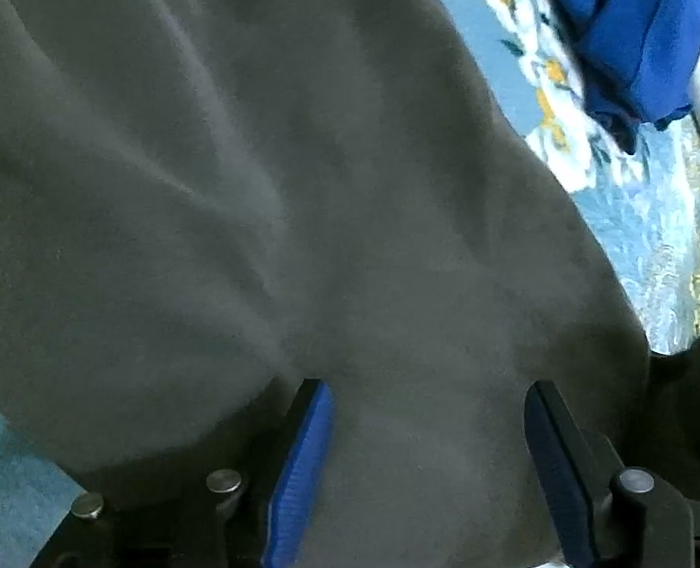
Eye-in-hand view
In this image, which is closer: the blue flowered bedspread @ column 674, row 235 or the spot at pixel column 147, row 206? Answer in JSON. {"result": "spot at pixel column 147, row 206"}
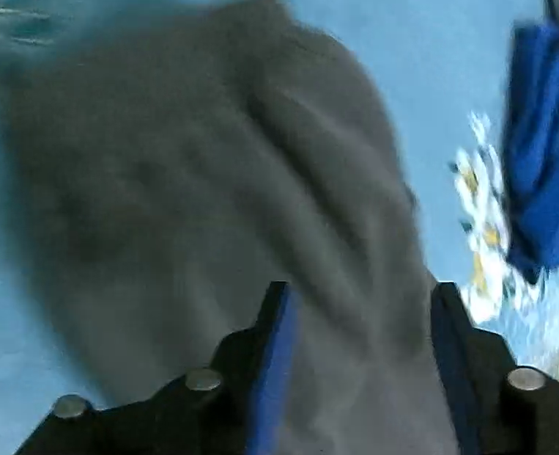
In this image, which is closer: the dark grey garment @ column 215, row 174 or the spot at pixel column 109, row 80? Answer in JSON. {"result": "spot at pixel column 109, row 80"}
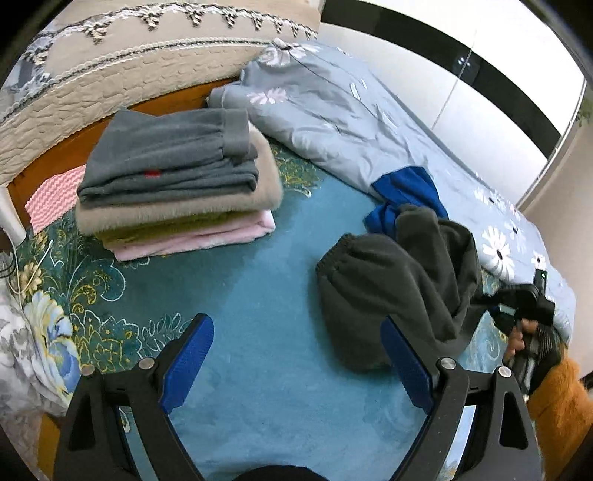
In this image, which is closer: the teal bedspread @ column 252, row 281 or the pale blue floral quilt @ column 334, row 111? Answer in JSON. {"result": "teal bedspread"}
